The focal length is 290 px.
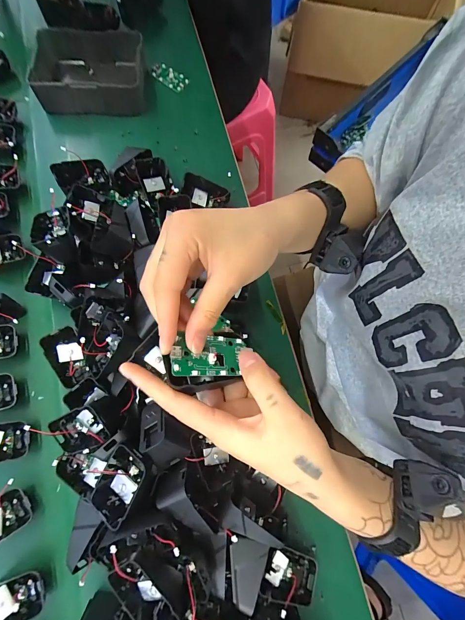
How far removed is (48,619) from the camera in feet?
0.920

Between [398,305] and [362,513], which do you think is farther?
[398,305]

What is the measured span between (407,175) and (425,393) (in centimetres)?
18.8

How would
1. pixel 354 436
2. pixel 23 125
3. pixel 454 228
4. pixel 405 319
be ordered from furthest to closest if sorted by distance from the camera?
pixel 23 125
pixel 354 436
pixel 405 319
pixel 454 228

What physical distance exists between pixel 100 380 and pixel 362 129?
85.2cm

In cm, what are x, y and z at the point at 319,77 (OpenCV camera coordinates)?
(34.7, -93.2, 127.7)

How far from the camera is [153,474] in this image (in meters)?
0.283

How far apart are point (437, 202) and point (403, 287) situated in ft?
0.196

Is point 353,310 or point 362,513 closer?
point 362,513

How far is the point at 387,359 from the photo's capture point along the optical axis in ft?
0.842

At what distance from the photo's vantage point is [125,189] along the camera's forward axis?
1.393 feet

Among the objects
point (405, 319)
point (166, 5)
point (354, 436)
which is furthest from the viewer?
point (166, 5)

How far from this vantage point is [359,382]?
13.14 inches

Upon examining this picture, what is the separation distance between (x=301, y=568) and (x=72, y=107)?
27.80 inches

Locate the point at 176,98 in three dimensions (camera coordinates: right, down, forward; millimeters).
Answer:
(-94, -345, 505)

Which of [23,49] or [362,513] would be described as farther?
[23,49]

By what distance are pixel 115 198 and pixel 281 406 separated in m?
0.384

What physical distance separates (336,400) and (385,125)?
32.1 cm

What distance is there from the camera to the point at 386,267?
24.2 centimetres

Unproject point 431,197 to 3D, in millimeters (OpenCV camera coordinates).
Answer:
(138, -77, 216)

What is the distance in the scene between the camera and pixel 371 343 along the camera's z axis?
278 mm

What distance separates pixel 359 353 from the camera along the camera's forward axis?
1.095ft

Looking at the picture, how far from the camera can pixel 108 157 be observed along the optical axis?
0.478m
